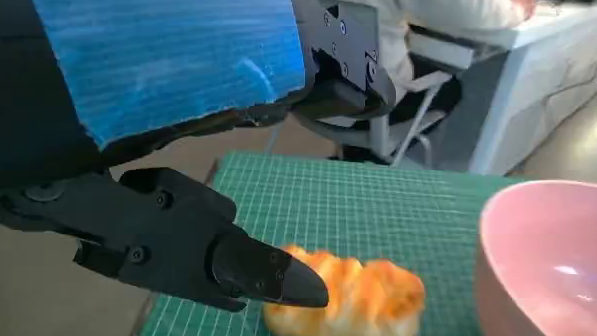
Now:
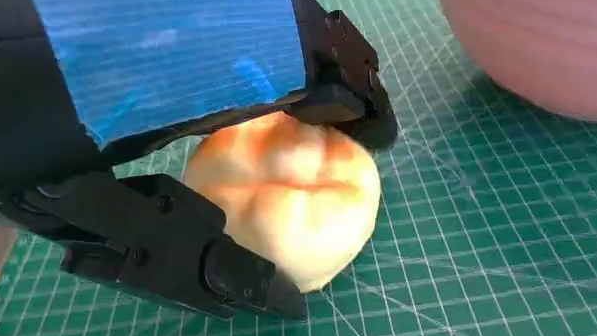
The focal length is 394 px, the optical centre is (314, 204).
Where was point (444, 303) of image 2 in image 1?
out of view
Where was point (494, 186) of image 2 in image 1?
out of view
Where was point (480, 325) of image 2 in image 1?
out of view
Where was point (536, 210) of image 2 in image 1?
out of view
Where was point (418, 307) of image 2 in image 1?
out of view
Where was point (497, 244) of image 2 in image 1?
out of view
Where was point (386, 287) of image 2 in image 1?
out of view
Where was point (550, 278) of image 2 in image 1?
out of view
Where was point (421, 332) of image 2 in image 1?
out of view
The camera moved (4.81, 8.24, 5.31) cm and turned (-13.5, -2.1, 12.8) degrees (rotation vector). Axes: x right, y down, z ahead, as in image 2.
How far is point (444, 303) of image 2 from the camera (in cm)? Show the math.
In image 1: out of view, so can't triangulate
Depth by eye ≈ 14.2 cm
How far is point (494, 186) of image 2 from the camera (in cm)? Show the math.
In image 1: out of view, so can't triangulate
Depth by eye ≈ 17.6 cm
